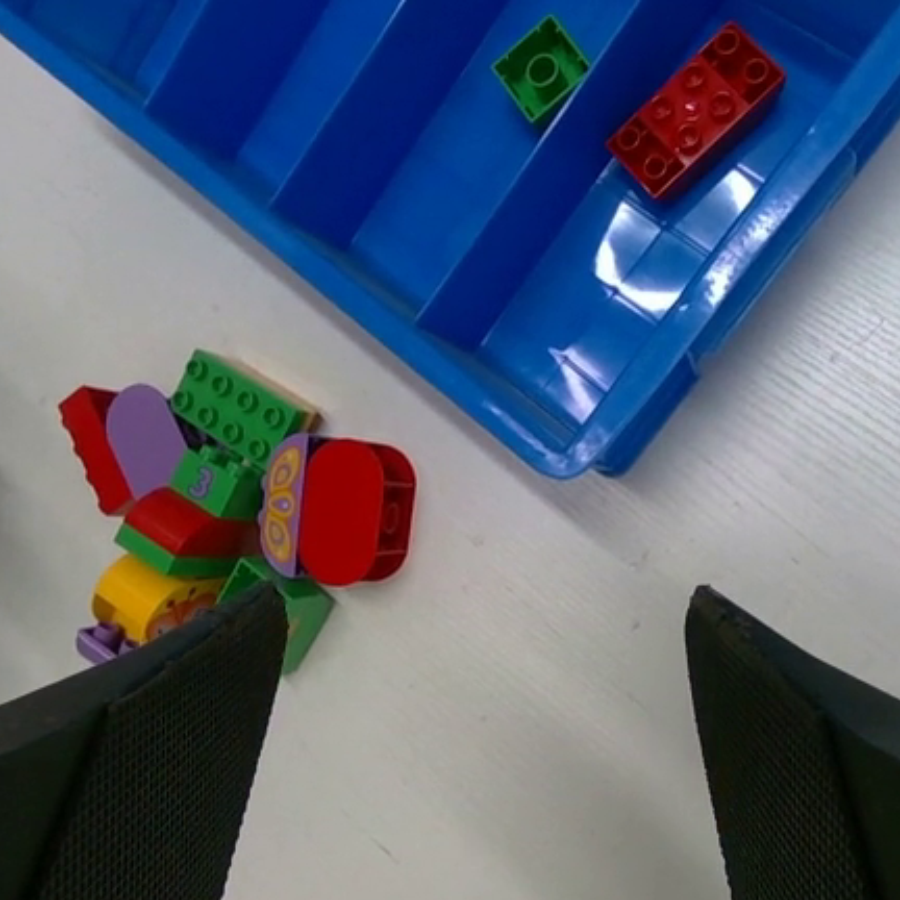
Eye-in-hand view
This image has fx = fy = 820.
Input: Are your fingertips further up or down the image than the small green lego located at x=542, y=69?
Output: Down.
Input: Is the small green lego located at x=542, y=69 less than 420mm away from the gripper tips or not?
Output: Yes.
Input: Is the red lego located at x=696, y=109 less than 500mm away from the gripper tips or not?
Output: Yes.
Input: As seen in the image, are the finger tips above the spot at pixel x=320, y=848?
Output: Yes.
